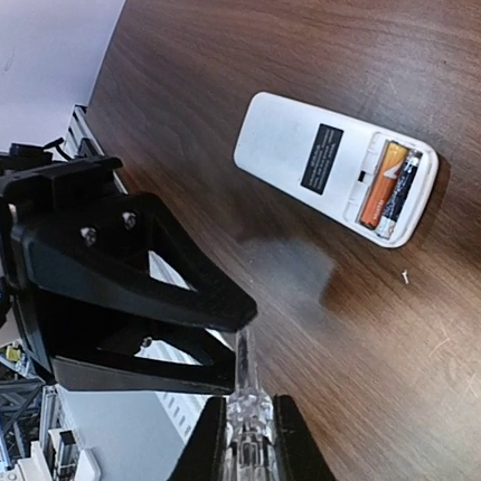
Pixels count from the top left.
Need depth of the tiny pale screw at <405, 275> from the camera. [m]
0.179 m
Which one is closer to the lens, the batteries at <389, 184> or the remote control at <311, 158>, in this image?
the batteries
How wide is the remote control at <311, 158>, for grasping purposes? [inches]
2.1 in
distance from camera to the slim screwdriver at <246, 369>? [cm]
10.8 cm
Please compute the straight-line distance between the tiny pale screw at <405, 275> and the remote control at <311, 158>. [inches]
3.2 in
